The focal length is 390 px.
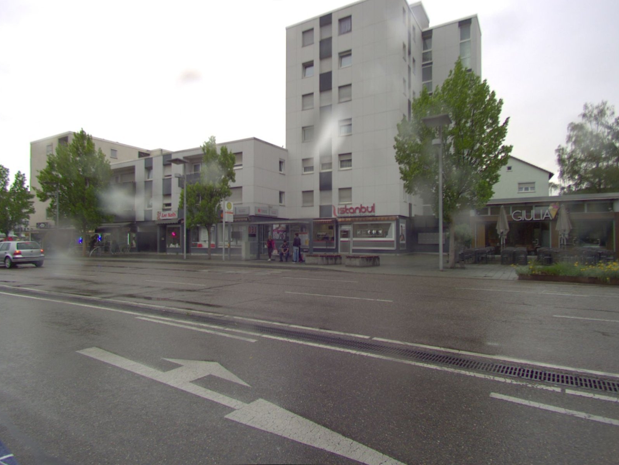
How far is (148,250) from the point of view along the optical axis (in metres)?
38.3

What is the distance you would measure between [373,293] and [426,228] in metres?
24.4

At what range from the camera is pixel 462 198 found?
18192mm

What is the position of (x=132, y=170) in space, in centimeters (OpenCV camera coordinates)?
(-1842, -628, 3894)

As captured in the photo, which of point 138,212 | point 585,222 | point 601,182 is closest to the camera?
point 585,222

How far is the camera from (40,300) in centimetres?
898

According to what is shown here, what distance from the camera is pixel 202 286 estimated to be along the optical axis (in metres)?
11.8

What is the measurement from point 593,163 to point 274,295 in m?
66.9

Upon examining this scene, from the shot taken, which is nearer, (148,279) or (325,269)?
(148,279)

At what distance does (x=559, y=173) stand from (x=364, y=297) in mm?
62455

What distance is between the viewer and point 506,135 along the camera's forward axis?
17.1 metres

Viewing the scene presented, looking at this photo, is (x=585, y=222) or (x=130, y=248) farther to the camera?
(x=130, y=248)

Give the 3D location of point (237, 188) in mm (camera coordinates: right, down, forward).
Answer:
(-5869, -3470, 31042)

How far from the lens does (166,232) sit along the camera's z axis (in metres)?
36.1

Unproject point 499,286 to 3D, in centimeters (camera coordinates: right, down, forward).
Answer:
(527, 147, 1124)

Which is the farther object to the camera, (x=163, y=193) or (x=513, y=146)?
(x=163, y=193)

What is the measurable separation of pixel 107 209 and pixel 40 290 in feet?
79.3

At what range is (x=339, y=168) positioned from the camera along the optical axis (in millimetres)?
32228

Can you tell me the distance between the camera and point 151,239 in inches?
1516

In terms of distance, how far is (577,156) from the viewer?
196 feet

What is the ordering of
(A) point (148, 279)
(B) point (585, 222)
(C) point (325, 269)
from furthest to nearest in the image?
(B) point (585, 222) > (C) point (325, 269) > (A) point (148, 279)

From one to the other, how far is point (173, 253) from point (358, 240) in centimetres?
1663

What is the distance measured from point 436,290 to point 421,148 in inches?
331
